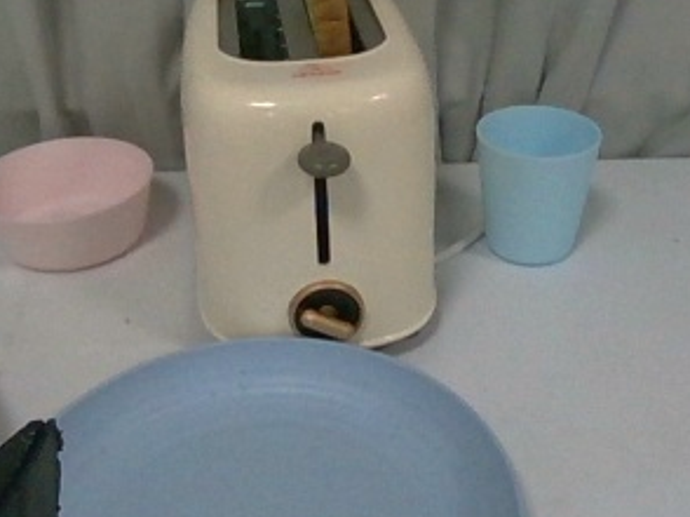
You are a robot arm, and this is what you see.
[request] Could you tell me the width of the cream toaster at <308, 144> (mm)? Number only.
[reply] 127
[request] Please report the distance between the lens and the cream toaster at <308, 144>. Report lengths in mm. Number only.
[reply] 448
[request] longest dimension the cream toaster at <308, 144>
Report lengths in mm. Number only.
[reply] 181
